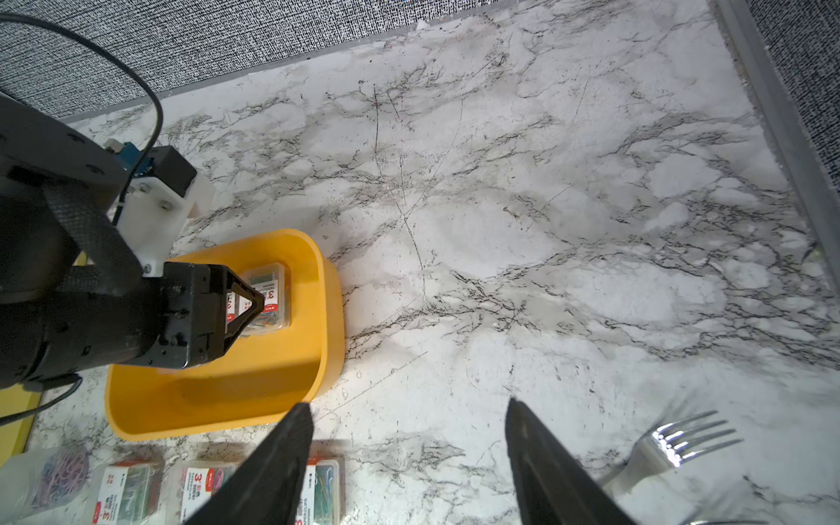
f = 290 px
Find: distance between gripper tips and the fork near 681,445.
approx. 270 mm
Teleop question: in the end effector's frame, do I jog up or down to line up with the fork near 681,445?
down
